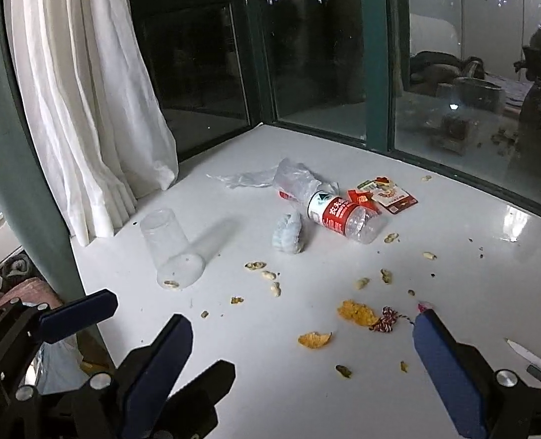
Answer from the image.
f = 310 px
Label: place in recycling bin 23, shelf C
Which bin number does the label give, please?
Bin 23
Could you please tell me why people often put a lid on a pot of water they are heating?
A lid traps heat, so the water comes to the boil faster.
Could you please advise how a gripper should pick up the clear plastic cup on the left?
Grip it gently around its sides so that the thin plastic isn't squashed.
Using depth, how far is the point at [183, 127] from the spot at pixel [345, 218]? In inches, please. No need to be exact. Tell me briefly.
About 27 inches, straight-line.
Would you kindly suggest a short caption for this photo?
Litter scattered across a white tabletop
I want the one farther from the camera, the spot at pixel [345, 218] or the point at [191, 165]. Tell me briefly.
The point at [191, 165].
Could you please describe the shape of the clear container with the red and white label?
It is roughly cylindrical, like a bottle lying on its side.
